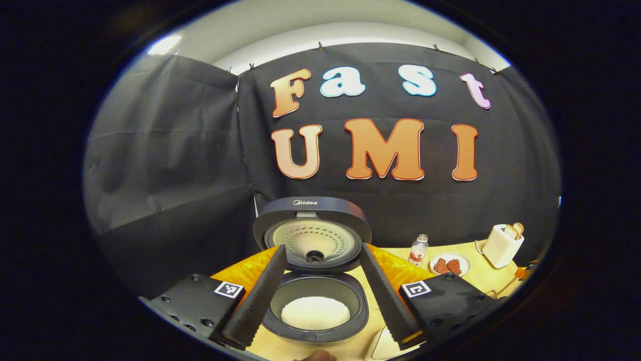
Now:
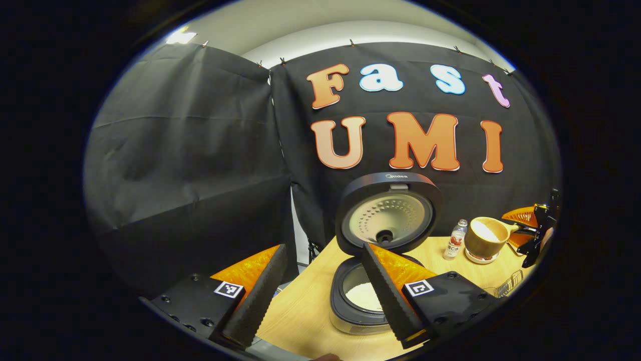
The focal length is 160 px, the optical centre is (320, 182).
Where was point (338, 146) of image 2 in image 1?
[296, 155]
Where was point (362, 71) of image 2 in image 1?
[325, 75]
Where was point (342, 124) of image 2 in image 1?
[300, 133]
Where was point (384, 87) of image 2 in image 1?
[345, 92]
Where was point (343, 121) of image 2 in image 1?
[301, 130]
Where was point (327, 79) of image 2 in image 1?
[288, 86]
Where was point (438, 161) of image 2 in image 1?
[399, 170]
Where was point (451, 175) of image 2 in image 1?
[414, 185]
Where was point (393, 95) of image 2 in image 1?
[355, 99]
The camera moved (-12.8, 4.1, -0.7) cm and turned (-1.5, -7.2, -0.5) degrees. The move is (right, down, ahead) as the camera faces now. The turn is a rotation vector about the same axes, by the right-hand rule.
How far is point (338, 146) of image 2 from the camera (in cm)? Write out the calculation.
Same point in image 1: (296, 155)
Lens distortion: too large to triangulate
Depth: about 90.1 cm
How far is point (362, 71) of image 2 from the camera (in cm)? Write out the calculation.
Same point in image 1: (325, 75)
Lens distortion: too large to triangulate
Depth: about 69.9 cm
